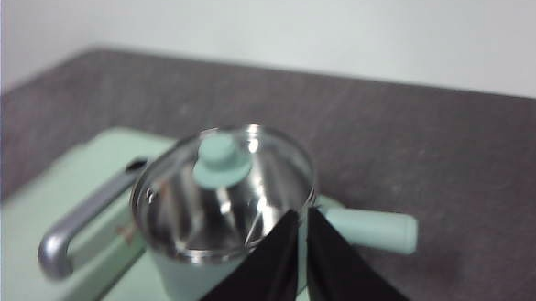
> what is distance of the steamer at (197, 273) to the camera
Maybe 0.309 metres.
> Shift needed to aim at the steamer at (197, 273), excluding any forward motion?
0.077 metres left and 0.143 metres down should do it.
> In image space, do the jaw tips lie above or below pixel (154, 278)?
In the photo, the jaw tips are above pixel (154, 278).
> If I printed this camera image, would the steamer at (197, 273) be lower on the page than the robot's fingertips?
Yes.
